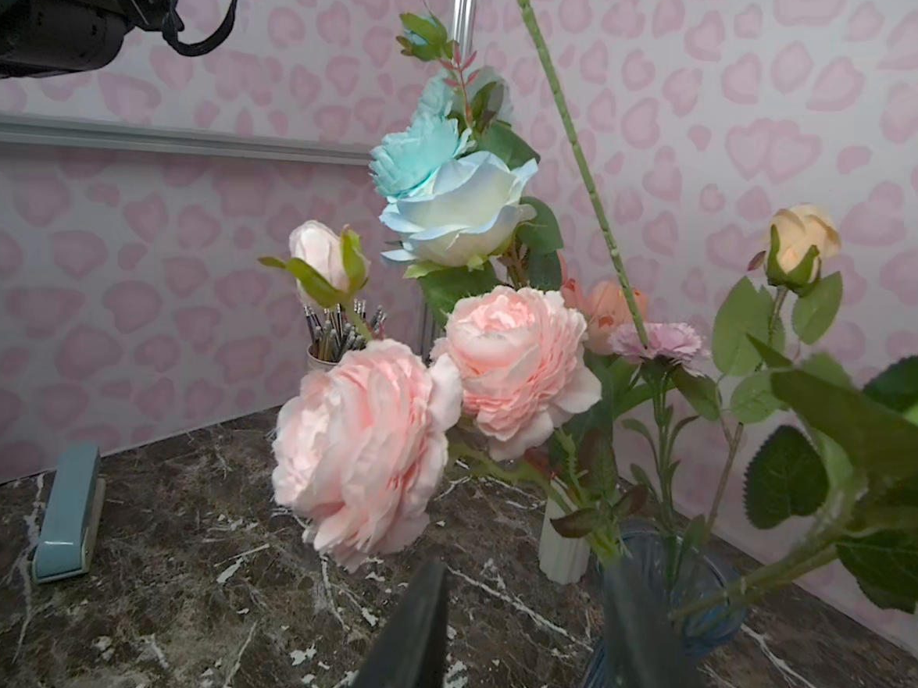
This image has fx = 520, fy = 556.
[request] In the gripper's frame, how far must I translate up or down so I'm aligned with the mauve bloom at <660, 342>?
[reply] down by 4.7in
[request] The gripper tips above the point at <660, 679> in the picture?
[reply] yes
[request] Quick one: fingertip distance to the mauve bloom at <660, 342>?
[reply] 12.1in
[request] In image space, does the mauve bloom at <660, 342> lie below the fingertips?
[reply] no
